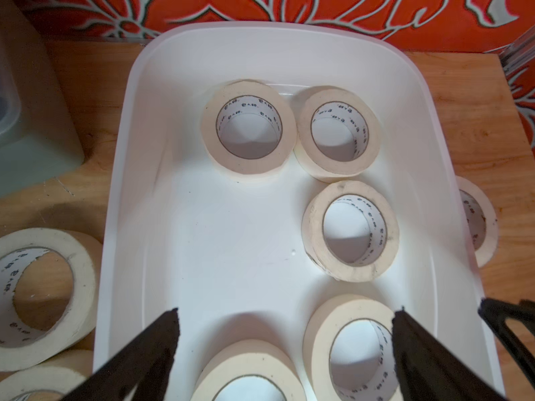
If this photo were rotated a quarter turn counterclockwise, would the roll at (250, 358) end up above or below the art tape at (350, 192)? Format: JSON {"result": "below"}
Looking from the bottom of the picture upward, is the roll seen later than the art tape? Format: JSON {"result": "no"}
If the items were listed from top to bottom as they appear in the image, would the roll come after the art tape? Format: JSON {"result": "yes"}
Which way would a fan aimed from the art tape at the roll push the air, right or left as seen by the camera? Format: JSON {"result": "left"}
